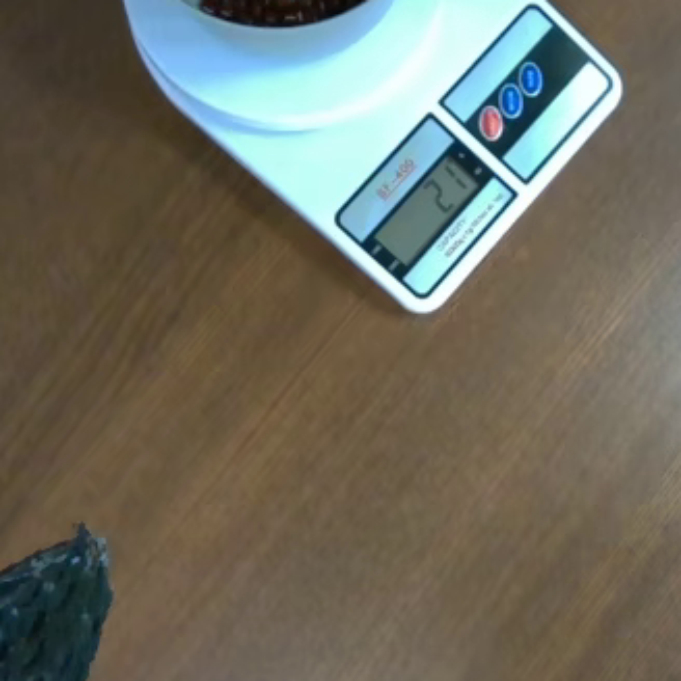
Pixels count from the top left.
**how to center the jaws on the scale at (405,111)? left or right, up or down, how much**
left by 0.012 m and up by 0.034 m

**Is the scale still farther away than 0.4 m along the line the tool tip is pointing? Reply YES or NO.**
NO

